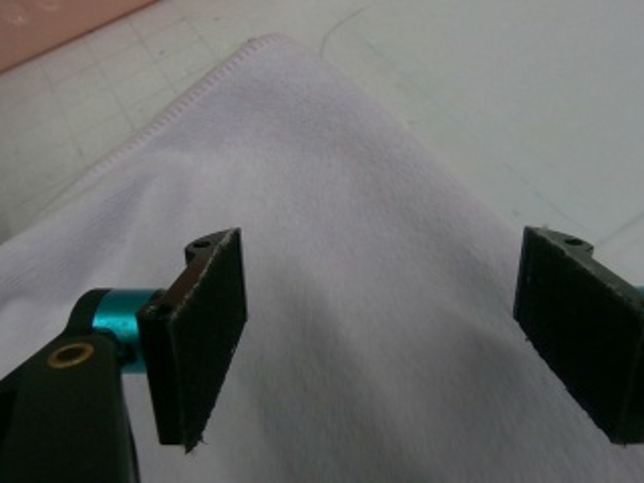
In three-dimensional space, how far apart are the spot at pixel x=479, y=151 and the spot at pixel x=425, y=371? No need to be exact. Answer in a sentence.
Going straight from the spot at pixel x=479, y=151 to the spot at pixel x=425, y=371 covers 8 centimetres.
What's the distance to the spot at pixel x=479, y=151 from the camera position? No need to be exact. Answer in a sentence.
From where the picture was taken, the spot at pixel x=479, y=151 is about 16 centimetres away.
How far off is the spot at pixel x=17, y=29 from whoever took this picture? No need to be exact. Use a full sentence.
The distance between the camera and the spot at pixel x=17, y=29 comes out to 20 centimetres.
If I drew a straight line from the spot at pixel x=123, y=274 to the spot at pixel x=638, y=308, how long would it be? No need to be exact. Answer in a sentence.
As the crow flies, the spot at pixel x=123, y=274 to the spot at pixel x=638, y=308 is 13 centimetres.
